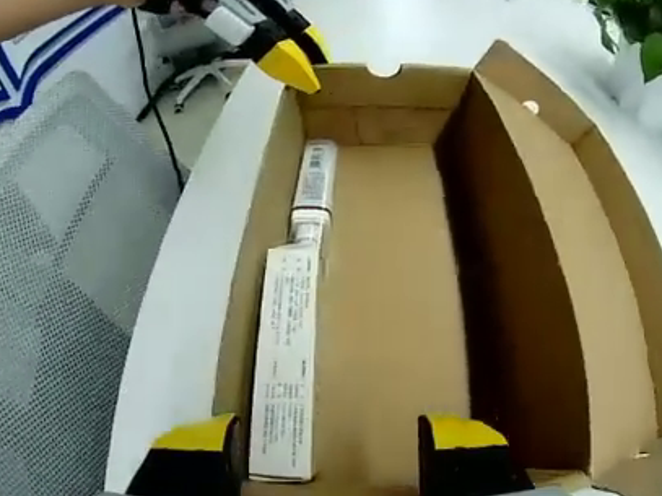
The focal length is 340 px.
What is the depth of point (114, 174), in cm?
26.3
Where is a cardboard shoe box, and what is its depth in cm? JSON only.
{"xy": [498, 291], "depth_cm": 20.2}
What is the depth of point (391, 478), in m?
0.17
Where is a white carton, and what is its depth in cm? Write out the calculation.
Location: (285, 355)
Edges: (255, 362), (312, 363)
Span in pixels = sqrt((312 - 255)^2 + (363 - 362)^2) = 57 px
True span: about 2.6 cm
Distance from the camera = focal length * true span / span in pixels = 340 * 2.6 / 57 = 15.5 cm
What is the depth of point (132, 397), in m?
0.21
